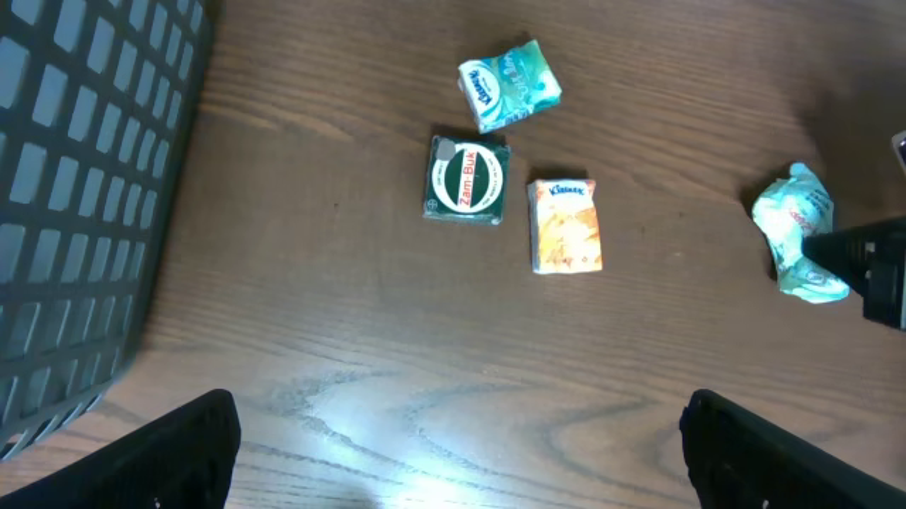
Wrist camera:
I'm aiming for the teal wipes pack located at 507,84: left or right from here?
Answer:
Right for the teal wipes pack located at 507,84.
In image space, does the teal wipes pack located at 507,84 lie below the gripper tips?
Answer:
No.
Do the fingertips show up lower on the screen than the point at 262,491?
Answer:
No.
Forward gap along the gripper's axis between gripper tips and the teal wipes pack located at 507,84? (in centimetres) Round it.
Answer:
Roughly 31 centimetres ahead of the tips.
